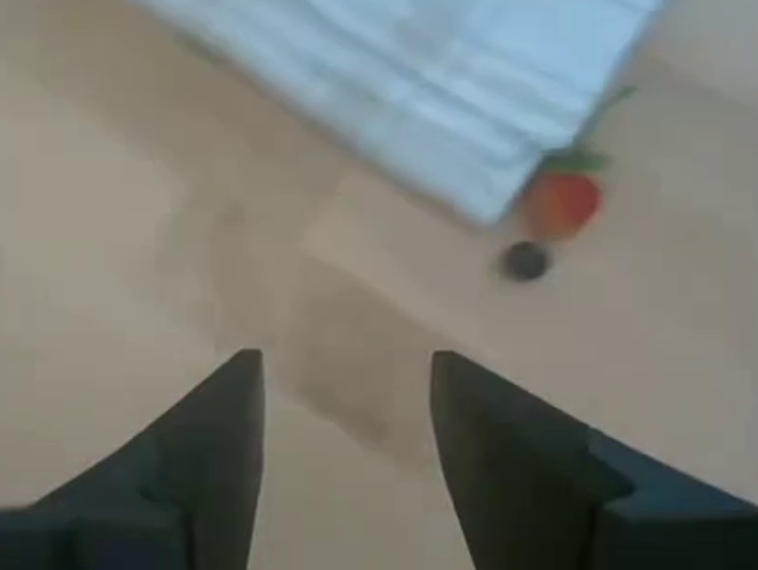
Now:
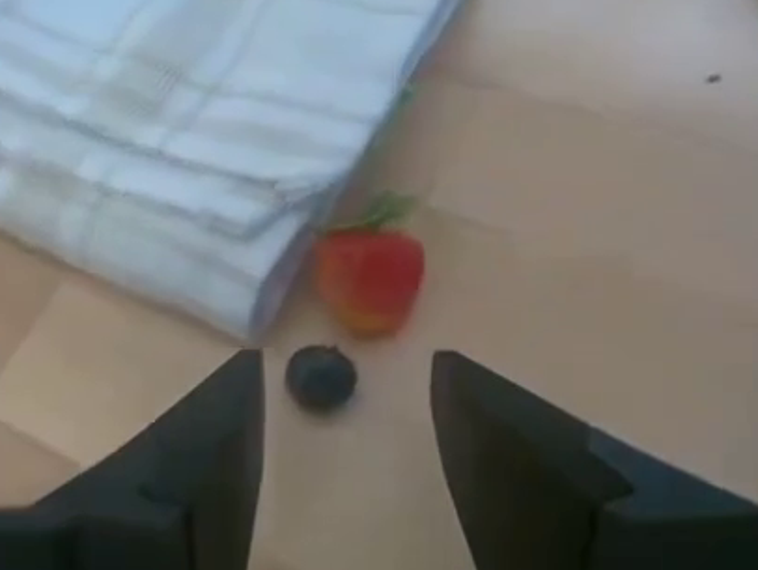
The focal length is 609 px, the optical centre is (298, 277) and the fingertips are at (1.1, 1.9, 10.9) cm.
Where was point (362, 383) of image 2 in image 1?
[552, 267]
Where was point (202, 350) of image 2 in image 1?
[449, 231]
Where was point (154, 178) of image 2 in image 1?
[440, 111]
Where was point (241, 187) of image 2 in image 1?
[502, 131]
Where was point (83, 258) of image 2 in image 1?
[376, 155]
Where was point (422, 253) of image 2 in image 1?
[601, 193]
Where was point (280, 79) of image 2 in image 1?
[528, 44]
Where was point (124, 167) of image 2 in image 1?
[417, 97]
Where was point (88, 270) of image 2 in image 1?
[377, 163]
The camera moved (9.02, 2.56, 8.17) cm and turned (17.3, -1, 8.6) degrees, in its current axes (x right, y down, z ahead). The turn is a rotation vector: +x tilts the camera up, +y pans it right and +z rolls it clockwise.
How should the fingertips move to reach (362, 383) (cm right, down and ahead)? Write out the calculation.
Same point in image 1: (552, 267)
Lens distortion: small
Without the rotation = (552, 267) rotated by (-17.3, 1, -8.6) degrees = (583, 414)
Shift in x = 583 − 362 = 221 px
Pixels from centre = 583 − 298 = 285 px
Depth = (focal length × move right − pixels from centre × move ahead) / shift = (609 × 9.02 − 285 × 8.17) / 221 = (5493.18 − 2328.45) / 221 = 3164.73 / 221 = 14.3 cm
Right of the camera = (x − centre x) × depth / focal length = (362 − 298) × 14.3 / 609 = 1.5 cm
Down from the camera = (y − centre y) × depth / focal length = (383 − 277) × 14.3 / 609 = 2.5 cm
Offset = (right, down, depth) − fingertips = (1.5, 2.5, 14.3) − (1.1, 1.9, 10.9) = (0.4, 0.6, 3.4) cm
Between the fingers? no
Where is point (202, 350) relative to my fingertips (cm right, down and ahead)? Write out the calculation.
Same point in image 1: (449, 231)
Lens distortion: small
Without the rotation = (449, 231) rotated by (-17.3, 1, -8.6) degrees = (468, 393)
Shift in x = 468 − 202 = 266 px
Pixels from centre = 468 − 298 = 170 px
Depth = (focal length × move right − pixels from centre × move ahead) / shift = (609 × 9.02 − 170 × 8.17) / 266 = (5493.18 − 1388.9) / 266 = 4104.28 / 266 = 15.4 cm
Right of the camera = (x − centre x) × depth / focal length = (202 − 298) × 15.4 / 609 = -2.4 cm
Down from the camera = (y − centre y) × depth / focal length = (350 − 277) × 15.4 / 609 = 1.8 cm
Offset = (right, down, depth) − fingertips = (-2.4, 1.8, 15.4) − (1.1, 1.9, 10.9) = (-3.5, -0.1, 4.5) cm
Between the fingers? no
